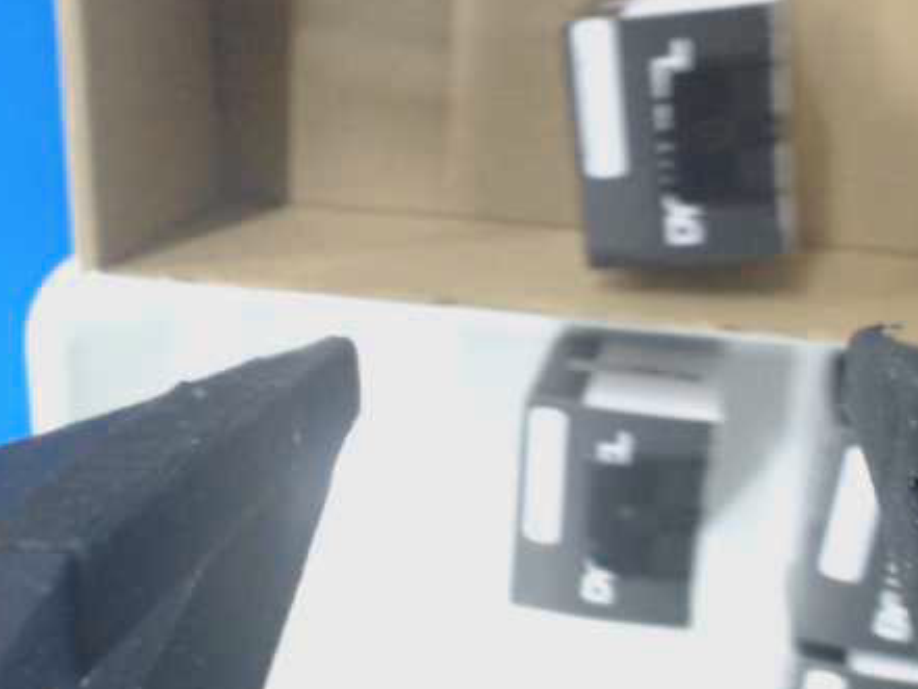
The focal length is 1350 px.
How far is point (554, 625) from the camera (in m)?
0.408
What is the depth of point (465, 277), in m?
0.324
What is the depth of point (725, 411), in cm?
37.6
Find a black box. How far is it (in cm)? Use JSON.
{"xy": [679, 69], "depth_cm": 29.4}
